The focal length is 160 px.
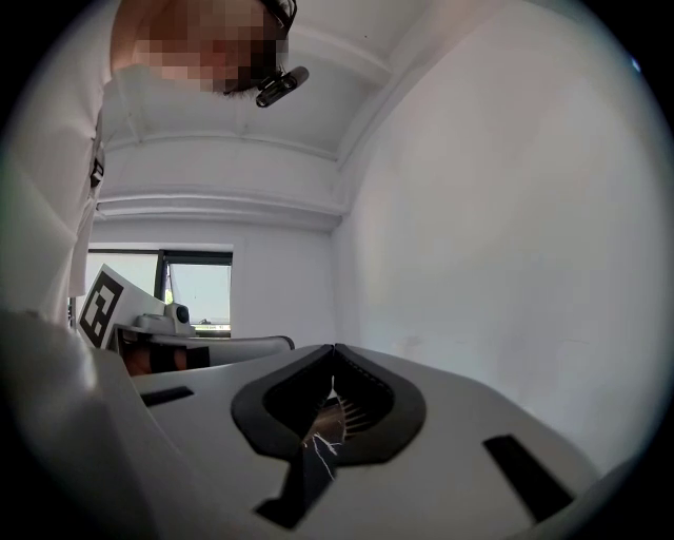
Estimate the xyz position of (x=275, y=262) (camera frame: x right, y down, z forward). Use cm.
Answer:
(-63.6, -7.2, 155.6)

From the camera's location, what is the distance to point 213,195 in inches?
39.00

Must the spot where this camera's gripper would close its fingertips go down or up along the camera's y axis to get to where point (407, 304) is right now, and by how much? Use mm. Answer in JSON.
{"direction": "down", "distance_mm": 144}

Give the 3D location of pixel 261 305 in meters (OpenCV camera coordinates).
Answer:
(-0.740, 0.351, 1.442)

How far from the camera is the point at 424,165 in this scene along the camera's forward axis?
2.328ft

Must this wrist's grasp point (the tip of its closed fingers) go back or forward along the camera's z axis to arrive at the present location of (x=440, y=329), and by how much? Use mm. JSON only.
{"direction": "forward", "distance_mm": 535}

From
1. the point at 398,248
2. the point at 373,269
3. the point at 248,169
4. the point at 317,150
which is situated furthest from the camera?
the point at 317,150

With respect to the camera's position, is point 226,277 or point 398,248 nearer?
point 398,248

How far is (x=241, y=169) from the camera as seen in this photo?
1440mm

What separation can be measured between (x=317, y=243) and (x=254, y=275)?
2.508 feet

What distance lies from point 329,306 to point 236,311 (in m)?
0.948

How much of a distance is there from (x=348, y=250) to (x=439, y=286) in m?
0.934

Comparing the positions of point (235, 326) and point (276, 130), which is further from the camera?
point (276, 130)

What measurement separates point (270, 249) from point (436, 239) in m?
1.452

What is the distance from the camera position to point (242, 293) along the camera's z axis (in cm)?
138.5

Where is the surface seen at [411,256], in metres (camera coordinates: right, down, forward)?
(0.402, -0.068, 0.828)

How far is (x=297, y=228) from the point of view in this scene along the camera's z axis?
67.08 inches

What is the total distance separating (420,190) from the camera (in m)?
0.752

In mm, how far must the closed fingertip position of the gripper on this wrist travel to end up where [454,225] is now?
758

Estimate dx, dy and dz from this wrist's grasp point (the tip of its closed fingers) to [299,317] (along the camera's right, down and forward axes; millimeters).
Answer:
(-387, 449, 1470)

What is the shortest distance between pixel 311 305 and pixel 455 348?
4.414 ft

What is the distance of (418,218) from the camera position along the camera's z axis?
77.7 centimetres

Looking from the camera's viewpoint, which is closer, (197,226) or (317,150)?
(197,226)

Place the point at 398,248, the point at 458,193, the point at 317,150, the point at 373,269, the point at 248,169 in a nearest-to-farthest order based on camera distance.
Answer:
the point at 458,193
the point at 398,248
the point at 373,269
the point at 248,169
the point at 317,150

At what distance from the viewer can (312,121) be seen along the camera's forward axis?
5.148 feet

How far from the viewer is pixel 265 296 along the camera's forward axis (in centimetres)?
147.1

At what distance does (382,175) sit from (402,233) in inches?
19.46
